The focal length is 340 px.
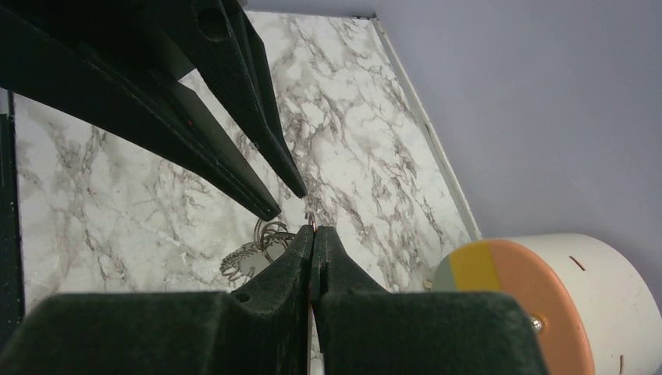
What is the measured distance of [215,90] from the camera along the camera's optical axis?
0.109 metres

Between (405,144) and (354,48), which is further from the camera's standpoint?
(354,48)

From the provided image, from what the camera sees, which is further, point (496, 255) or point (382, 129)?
point (382, 129)

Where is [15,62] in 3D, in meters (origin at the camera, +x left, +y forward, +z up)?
(0.079, 0.083, 0.032)

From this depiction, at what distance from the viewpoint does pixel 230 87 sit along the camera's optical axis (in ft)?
0.361

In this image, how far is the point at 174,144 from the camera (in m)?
0.113

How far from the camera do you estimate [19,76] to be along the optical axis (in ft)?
0.279

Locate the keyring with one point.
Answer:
(311, 222)

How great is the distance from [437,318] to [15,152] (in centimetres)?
60.9

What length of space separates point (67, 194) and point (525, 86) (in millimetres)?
718

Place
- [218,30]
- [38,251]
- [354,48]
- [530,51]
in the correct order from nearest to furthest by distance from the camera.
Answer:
[218,30] < [38,251] < [530,51] < [354,48]

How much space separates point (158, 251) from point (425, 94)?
63.3 centimetres

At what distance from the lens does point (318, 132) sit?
650 mm

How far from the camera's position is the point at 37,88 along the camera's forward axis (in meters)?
0.088

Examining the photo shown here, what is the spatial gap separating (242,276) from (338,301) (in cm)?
49.5

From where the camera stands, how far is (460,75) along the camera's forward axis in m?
0.684

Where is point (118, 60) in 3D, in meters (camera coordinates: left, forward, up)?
(0.063, 0.098, 0.038)

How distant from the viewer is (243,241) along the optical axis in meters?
0.515
